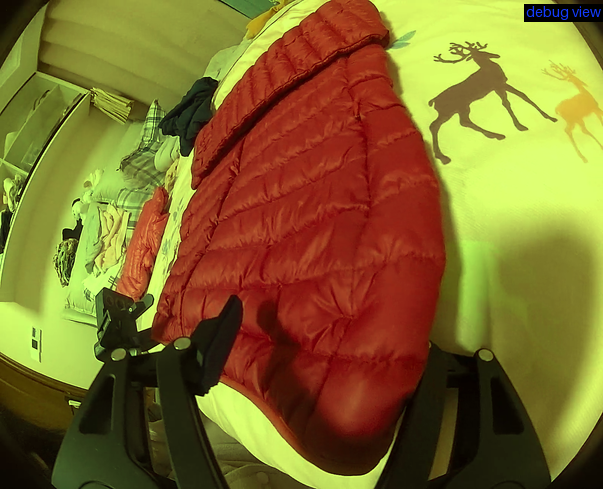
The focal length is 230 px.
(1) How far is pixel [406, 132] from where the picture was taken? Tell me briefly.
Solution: Pixel [406, 132] lies at roughly 0.116 meters from the camera.
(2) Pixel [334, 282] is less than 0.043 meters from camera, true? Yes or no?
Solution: No
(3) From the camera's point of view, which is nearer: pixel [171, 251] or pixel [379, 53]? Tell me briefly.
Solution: Measured from the camera, the closer of pixel [171, 251] and pixel [379, 53] is pixel [379, 53].
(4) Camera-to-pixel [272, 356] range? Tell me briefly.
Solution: Pixel [272, 356] sits 0.110 meters from the camera.
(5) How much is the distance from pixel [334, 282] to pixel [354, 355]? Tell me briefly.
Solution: In the real scene, pixel [334, 282] and pixel [354, 355] are separated by 0.035 meters, point to point.
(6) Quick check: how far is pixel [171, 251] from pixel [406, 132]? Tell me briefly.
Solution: Pixel [171, 251] and pixel [406, 132] are 0.600 meters apart.
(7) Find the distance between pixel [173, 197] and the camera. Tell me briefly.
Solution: Pixel [173, 197] sits 0.798 meters from the camera.
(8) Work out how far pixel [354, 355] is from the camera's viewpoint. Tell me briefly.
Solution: Seen from the camera, pixel [354, 355] lies at a depth of 0.075 meters.
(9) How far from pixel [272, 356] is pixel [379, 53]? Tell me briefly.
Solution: Taking depth into account, pixel [379, 53] and pixel [272, 356] are 0.240 meters apart.
